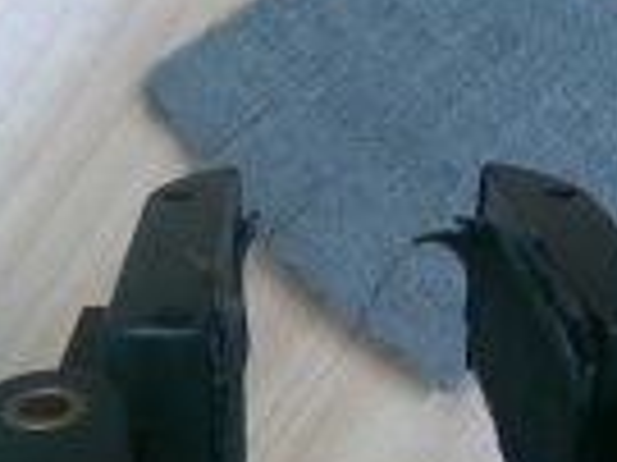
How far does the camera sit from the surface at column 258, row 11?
0.224 metres
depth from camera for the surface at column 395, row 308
0.207 metres
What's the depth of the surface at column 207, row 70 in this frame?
0.217 metres
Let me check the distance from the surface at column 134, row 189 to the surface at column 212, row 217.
0.117 metres
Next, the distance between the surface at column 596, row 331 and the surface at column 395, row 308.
0.128 metres
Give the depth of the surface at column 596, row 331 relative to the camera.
0.079 metres
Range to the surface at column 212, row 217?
0.101 metres
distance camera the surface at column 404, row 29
0.228 metres
